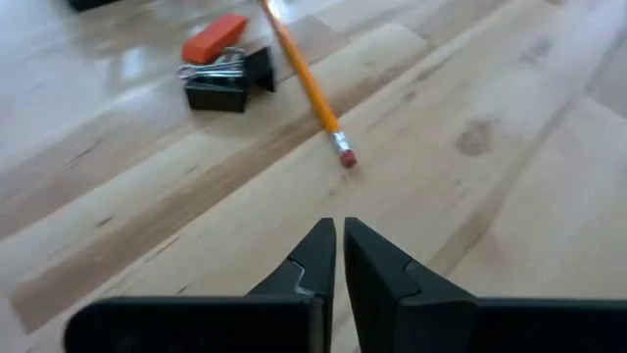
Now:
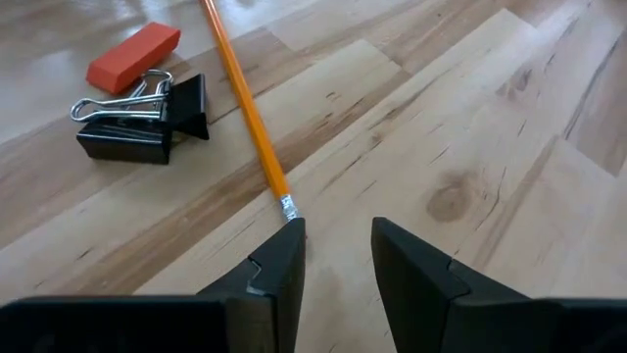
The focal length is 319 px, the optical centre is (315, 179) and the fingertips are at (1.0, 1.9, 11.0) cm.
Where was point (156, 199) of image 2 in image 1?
[237, 136]
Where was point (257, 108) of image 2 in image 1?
[311, 72]
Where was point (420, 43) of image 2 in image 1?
[445, 23]
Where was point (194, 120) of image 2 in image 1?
[265, 77]
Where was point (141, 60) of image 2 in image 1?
[222, 38]
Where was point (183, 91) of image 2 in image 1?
[254, 59]
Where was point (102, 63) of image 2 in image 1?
[193, 42]
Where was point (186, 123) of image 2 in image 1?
[259, 79]
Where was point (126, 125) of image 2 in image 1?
[214, 83]
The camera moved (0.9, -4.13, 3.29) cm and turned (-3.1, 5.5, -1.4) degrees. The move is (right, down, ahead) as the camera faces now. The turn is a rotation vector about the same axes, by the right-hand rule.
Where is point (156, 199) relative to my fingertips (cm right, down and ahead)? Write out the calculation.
Same point in image 1: (237, 136)
Lens distortion: small
Corrected for the turn = (237, 136) rotated by (3.1, -5.5, 1.4) degrees = (204, 114)
Parallax in y = 114 - 199 = -85 px
Pixels from centre = 114 - 179 = -65 px
Depth = (focal length · move down - pixels from centre · move ahead) / parallax = (319 · (-4.13) - (-65) · 3.29) / (-85) = (-1317.47 - (-213.85)) / (-85) = -1103.62 / (-85) = 13.0 cm
Right of the camera = (x - centre x) · depth / focal length = (156 - 315) · 13.0 / 319 = -6.5 cm
Down from the camera = (y - centre y) · depth / focal length = (199 - 179) · 13.0 / 319 = 0.8 cm
From the fingertips = (right, down, depth) - fingertips = (-6.5, 0.8, 13.0) - (1.0, 1.9, 11.0) = (-7.5, -1.1, 2.0) cm
Would the fingertips close on that exact spot? no
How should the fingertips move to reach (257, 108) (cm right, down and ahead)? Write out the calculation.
Same point in image 1: (311, 72)
Lens distortion: small
Corrected for the turn = (311, 72) rotated by (3.1, -5.5, 1.4) degrees = (283, 51)
Parallax in y = 51 - 108 = -57 px
Pixels from centre = 51 - 179 = -128 px
Depth = (focal length · move down - pixels from centre · move ahead) / parallax = (319 · (-4.13) - (-128) · 3.29) / (-57) = (-1317.47 - (-421.12)) / (-57) = -896.35 / (-57) = 15.7 cm
Right of the camera = (x - centre x) · depth / focal length = (257 - 315) · 15.7 / 319 = -2.9 cm
Down from the camera = (y - centre y) · depth / focal length = (108 - 179) · 15.7 / 319 = -3.5 cm
From the fingertips = (right, down, depth) - fingertips = (-2.9, -3.5, 15.7) - (1.0, 1.9, 11.0) = (-3.9, -5.4, 4.7) cm
Would the fingertips close on that exact spot? no
